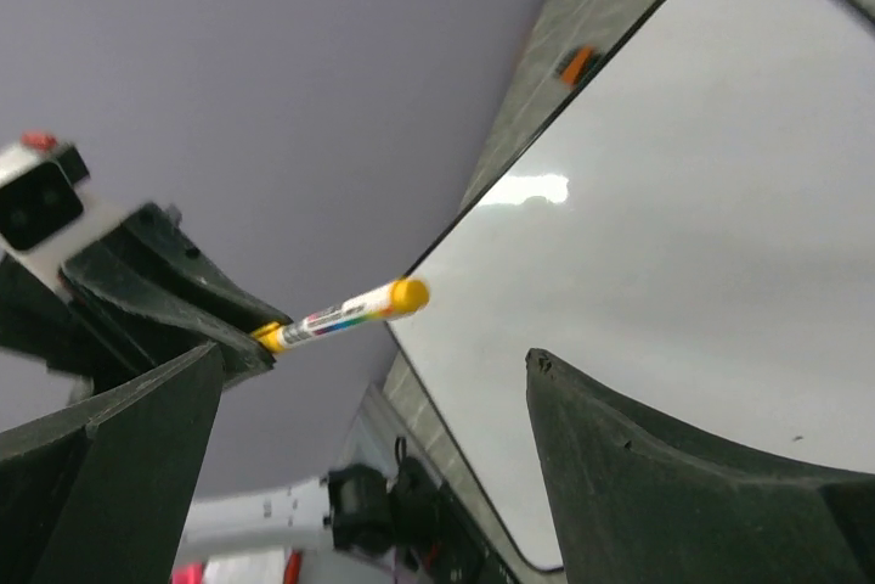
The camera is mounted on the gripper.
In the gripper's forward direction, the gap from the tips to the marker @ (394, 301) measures 13 millimetres.
